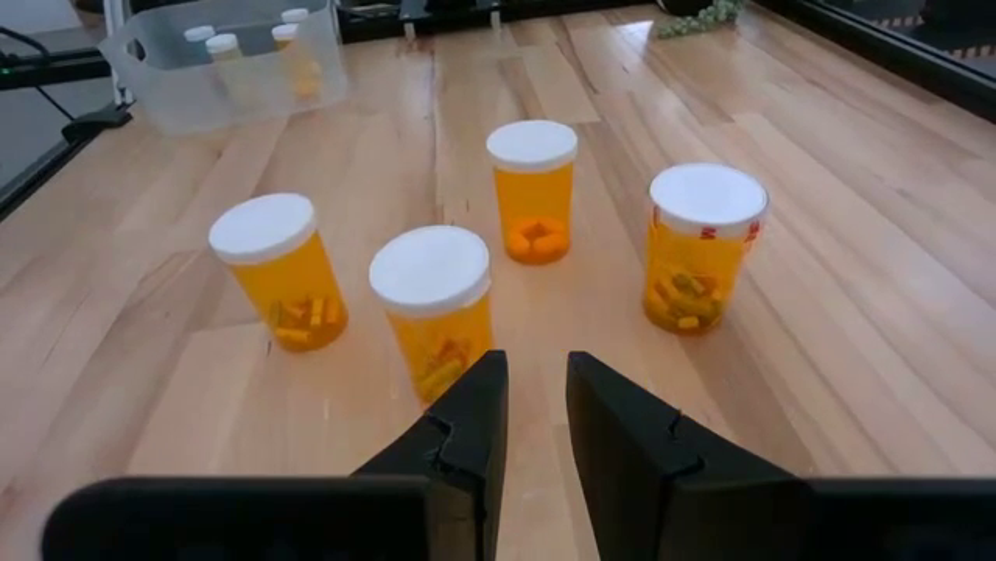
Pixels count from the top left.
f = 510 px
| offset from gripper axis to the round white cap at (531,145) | right: 0.8 centimetres and up: 3.2 centimetres |
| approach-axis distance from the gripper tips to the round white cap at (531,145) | 16.0 centimetres |
